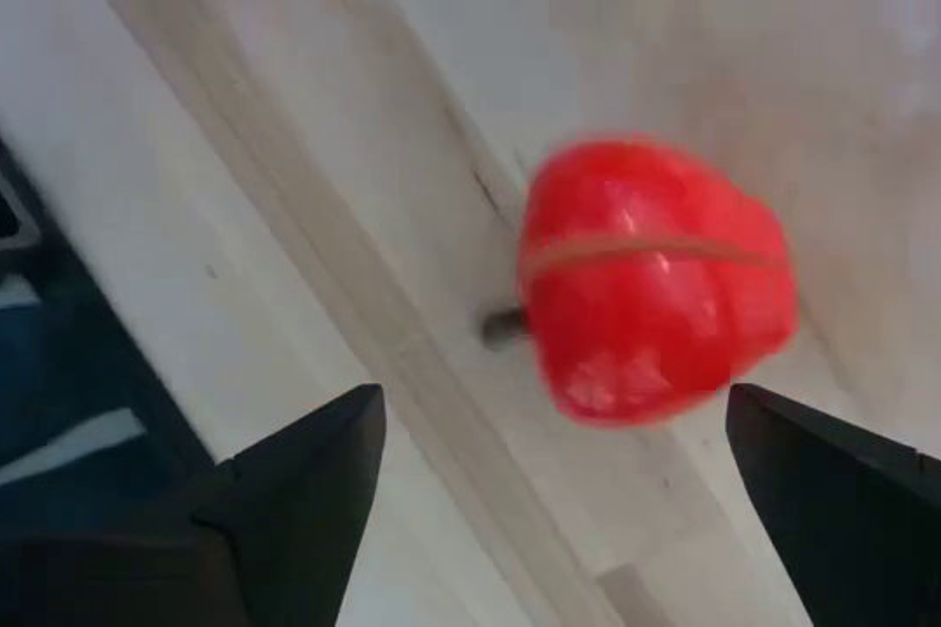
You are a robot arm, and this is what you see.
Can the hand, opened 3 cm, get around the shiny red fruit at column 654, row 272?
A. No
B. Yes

A

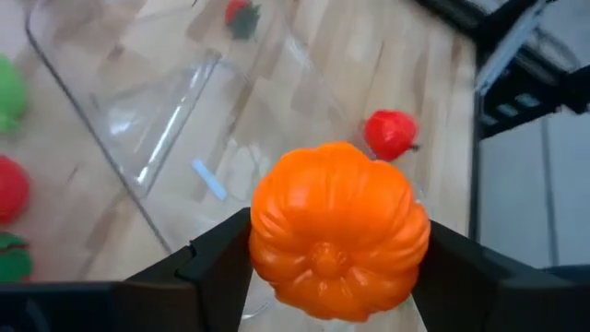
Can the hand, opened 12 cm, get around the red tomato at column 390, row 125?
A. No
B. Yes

B

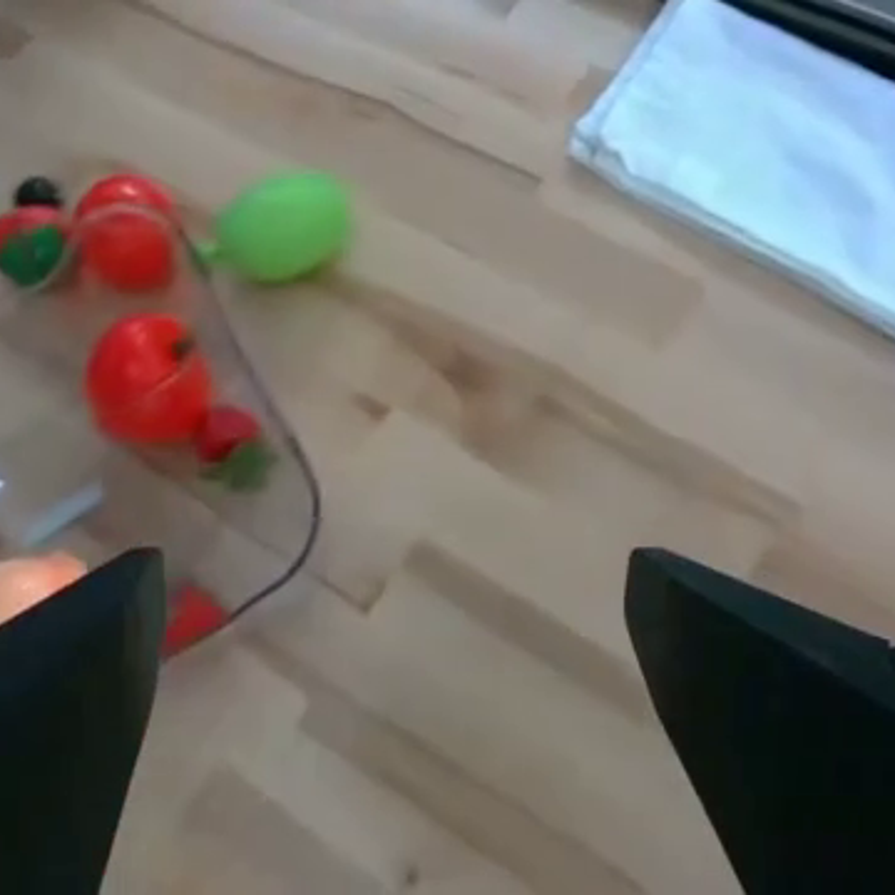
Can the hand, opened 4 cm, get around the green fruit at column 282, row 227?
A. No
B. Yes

A

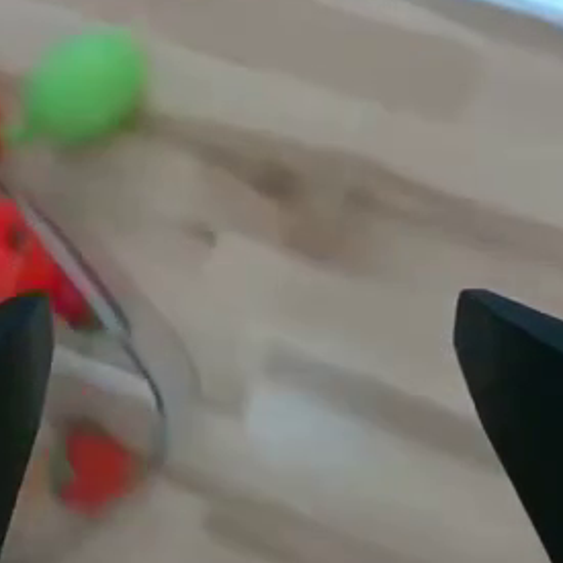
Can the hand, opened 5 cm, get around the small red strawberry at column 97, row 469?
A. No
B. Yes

B

